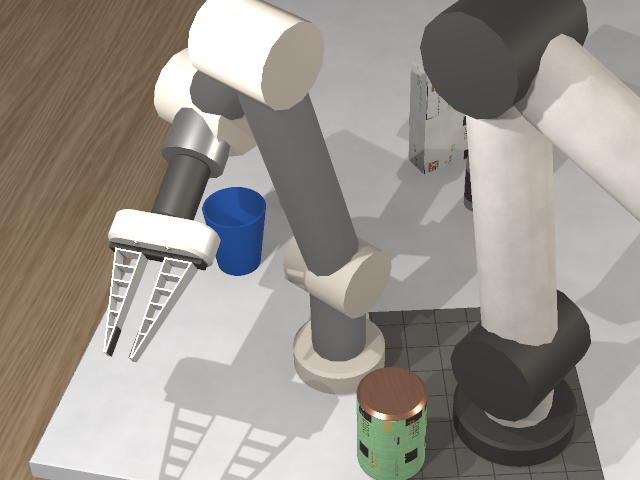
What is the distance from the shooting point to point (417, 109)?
1.692 meters

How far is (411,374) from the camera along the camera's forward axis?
1.317m

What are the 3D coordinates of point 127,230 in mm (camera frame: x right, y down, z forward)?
(-181, -9, 1173)

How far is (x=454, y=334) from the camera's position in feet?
4.957

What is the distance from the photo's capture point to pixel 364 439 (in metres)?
1.318

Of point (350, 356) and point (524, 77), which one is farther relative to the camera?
point (350, 356)

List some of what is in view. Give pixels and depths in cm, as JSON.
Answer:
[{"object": "can", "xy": [391, 423], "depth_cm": 127.8}]

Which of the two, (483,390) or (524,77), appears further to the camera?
(483,390)

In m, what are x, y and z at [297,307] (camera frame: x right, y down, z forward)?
(-0.028, 0.084, 1.554)

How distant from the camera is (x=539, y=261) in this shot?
1218 mm

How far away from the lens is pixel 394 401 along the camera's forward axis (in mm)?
1289

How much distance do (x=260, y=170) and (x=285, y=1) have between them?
458 millimetres

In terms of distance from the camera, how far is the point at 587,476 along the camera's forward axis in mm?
1347

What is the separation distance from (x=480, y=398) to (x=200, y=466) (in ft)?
1.035

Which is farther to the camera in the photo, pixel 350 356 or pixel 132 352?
pixel 350 356

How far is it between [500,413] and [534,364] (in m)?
0.080

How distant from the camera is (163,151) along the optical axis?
121.2cm

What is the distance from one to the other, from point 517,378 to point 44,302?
1.723 metres
